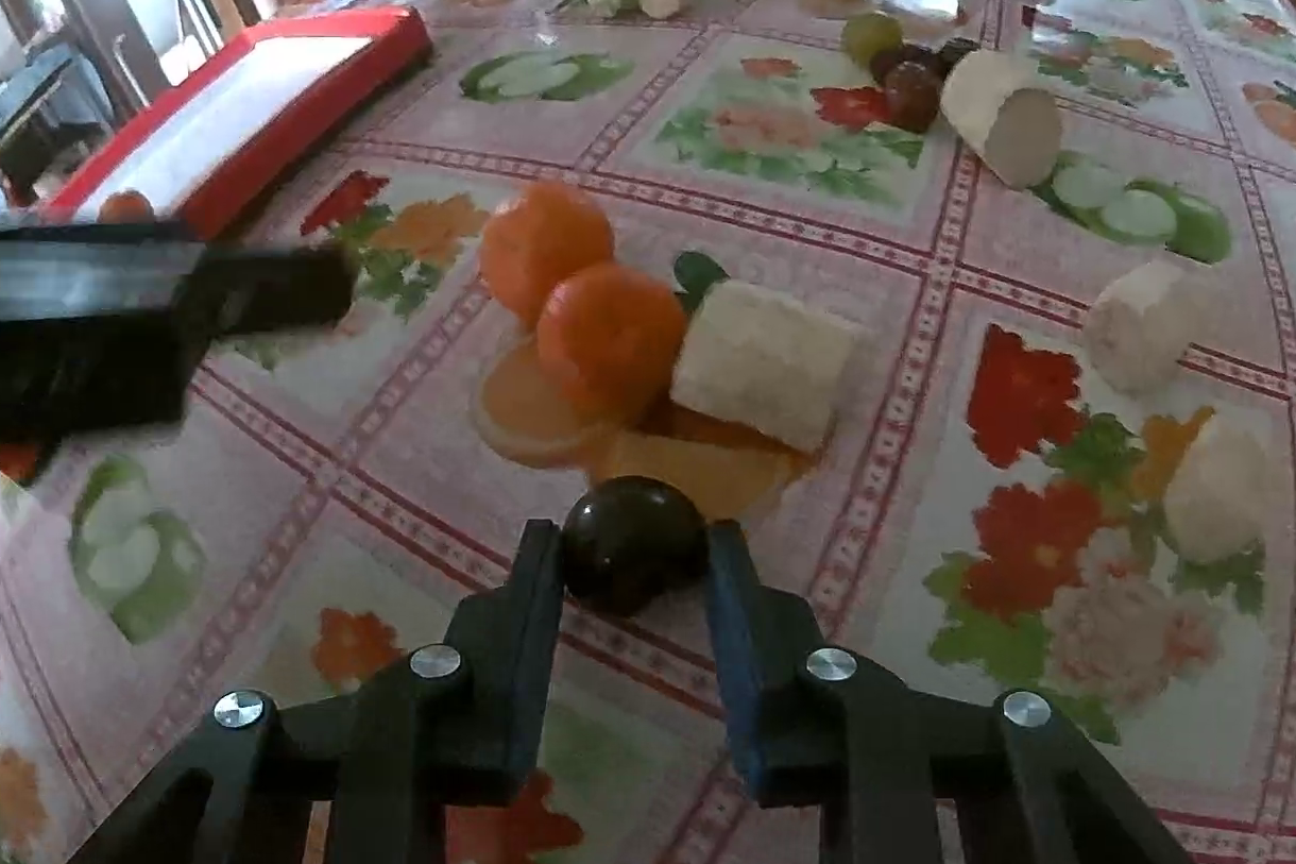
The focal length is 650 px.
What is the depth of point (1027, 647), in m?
0.10
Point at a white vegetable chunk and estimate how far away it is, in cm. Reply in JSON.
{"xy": [762, 362], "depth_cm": 13.0}
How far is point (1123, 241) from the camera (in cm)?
15.8
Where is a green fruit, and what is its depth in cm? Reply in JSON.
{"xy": [871, 37], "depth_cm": 22.2}
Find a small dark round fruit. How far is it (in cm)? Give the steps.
Location: (630, 555)
Endpoints: (634, 476), (634, 614)
Apparent size = 614 − 476 = 138 px
Actual size ≈ 2.6 cm
Depth = focal length × actual size / apparent size = 650 × 2.6 / 138 = 12.2 cm
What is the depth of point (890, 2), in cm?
27.1
